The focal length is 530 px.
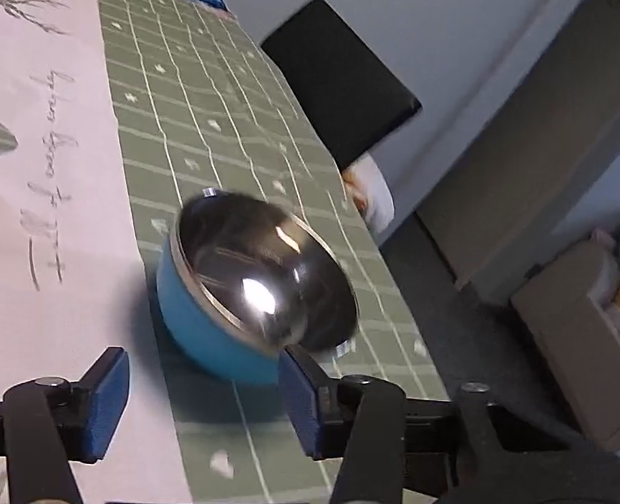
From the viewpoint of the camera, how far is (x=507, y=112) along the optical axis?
8.660 feet

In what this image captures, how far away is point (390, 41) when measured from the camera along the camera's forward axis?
1246 mm

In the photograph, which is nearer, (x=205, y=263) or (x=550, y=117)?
(x=205, y=263)

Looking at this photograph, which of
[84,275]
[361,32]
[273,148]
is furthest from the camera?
[361,32]

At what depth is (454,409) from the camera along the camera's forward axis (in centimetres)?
9.7

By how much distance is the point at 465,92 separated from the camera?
1462 millimetres

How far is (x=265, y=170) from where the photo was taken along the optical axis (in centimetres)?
55.3

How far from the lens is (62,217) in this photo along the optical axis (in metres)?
0.330

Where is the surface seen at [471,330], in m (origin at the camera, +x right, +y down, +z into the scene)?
(0.767, 0.365, 2.421)

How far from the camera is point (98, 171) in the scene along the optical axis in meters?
0.387

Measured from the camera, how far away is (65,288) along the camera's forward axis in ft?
0.952

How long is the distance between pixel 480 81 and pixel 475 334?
1337 millimetres

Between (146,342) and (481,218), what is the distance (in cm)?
255.2

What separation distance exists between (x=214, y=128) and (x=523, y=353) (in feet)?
8.012

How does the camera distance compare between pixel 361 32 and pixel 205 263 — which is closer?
pixel 205 263

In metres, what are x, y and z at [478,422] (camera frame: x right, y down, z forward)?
(0.030, 0.029, 0.087)

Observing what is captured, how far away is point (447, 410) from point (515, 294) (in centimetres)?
275.9

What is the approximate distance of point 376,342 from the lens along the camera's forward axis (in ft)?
1.500

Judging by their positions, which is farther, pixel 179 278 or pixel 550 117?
pixel 550 117

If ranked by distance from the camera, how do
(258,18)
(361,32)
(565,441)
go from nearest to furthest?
(565,441) < (258,18) < (361,32)

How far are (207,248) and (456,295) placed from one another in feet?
7.887

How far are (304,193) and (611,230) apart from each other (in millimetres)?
2597

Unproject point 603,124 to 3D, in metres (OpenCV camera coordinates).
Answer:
(1.387, -0.559, 2.165)
